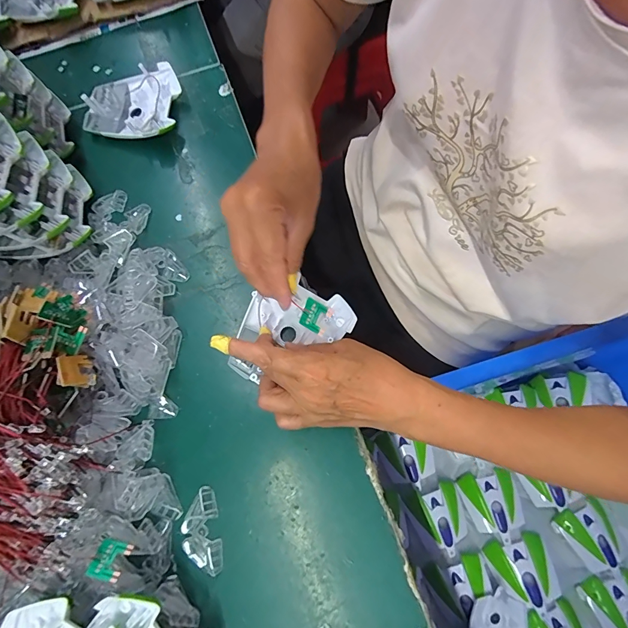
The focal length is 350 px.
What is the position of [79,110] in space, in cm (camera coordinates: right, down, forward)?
(-28.2, -24.5, 42.7)

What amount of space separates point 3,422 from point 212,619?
0.218 m

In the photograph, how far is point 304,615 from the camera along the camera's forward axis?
11.10 inches

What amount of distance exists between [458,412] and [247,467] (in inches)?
7.33

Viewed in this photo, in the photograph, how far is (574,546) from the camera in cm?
55.4

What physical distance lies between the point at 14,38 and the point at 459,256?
62.0cm

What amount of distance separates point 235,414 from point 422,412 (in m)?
0.169

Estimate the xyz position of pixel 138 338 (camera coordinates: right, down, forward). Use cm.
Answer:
(-16.4, 2.3, 33.0)

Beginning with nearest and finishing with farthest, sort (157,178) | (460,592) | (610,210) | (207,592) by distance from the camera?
1. (610,210)
2. (207,592)
3. (157,178)
4. (460,592)

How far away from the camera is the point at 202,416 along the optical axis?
331mm

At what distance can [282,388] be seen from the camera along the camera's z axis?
0.292 metres

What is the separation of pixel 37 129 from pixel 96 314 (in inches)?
9.18

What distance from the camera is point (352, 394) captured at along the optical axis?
270mm

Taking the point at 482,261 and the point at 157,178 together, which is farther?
the point at 157,178

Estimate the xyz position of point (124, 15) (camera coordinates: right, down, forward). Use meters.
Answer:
(-0.252, -0.395, 0.471)

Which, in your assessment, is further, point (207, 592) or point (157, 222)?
point (157, 222)

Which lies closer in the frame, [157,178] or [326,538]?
[326,538]

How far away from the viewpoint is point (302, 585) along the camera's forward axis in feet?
0.945

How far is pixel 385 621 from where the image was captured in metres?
0.279

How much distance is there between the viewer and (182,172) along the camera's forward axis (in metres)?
0.409

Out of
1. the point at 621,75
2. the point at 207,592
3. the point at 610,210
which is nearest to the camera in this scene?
the point at 621,75

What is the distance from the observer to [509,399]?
628 millimetres

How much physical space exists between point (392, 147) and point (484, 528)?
59.0cm
